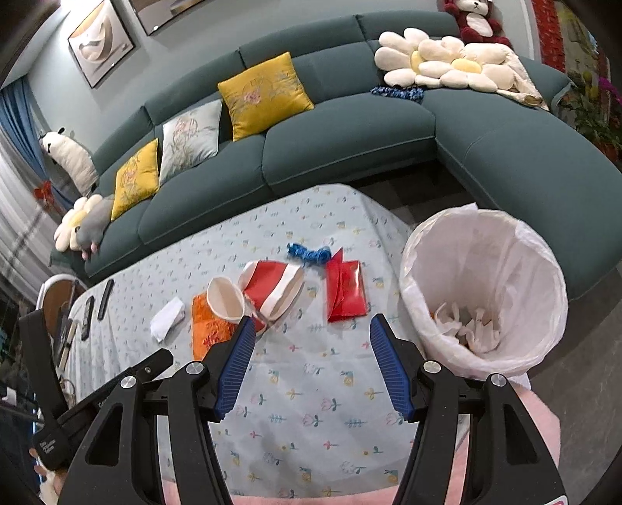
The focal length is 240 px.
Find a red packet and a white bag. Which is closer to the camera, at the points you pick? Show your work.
Red packet: pixel (338, 302), depth ≈ 29.3 cm
White bag: pixel (469, 256), depth ≈ 37.8 cm
Comparison: 29.3 < 37.8
Closer: red packet
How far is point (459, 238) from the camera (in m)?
0.355
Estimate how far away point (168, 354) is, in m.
0.186
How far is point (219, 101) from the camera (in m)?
1.046
